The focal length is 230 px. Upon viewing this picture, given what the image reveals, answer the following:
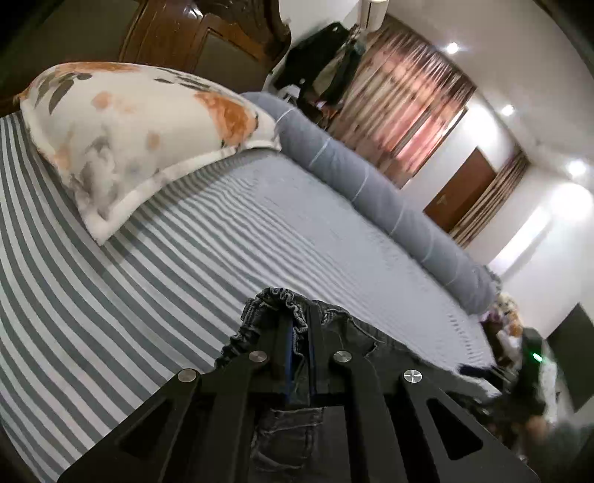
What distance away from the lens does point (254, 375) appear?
6.6 cm

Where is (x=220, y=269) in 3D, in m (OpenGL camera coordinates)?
(-0.080, -0.019, -0.228)

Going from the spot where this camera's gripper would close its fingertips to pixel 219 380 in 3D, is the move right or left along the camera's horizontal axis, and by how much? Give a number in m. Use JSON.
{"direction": "left", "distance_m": 0.024}

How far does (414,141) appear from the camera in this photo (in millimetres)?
2647

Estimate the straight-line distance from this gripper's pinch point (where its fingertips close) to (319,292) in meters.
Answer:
0.175

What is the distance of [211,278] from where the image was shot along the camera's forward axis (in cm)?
21.3

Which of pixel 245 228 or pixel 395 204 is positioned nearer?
pixel 245 228

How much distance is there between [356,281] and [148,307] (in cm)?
32.7

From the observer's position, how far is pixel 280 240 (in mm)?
337

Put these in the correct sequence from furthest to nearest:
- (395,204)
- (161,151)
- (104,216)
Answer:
1. (395,204)
2. (161,151)
3. (104,216)

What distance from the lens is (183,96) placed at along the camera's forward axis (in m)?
0.238

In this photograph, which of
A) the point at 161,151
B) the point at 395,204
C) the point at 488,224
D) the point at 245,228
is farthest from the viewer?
the point at 488,224

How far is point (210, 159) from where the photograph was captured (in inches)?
11.52

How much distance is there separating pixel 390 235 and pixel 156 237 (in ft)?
2.518

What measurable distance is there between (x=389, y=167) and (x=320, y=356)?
3.313 m

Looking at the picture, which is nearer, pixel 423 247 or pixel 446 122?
pixel 423 247

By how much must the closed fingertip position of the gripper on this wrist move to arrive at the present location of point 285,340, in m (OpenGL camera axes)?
(-0.004, 0.000, 0.047)

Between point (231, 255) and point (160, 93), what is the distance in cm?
23.5

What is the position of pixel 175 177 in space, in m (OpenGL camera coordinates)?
(-0.137, 0.083, -0.221)

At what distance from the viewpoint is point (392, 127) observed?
261.2 centimetres

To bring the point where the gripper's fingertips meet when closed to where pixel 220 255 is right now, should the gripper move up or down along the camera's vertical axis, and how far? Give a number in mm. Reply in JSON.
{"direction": "up", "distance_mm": 30}

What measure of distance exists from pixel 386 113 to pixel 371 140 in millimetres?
472

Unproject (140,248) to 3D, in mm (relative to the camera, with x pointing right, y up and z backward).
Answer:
(-148, 3, -179)

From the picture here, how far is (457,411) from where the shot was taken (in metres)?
0.042

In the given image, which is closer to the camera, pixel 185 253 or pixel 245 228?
pixel 185 253

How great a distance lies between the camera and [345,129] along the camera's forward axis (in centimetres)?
274.8

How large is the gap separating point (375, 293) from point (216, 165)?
376mm
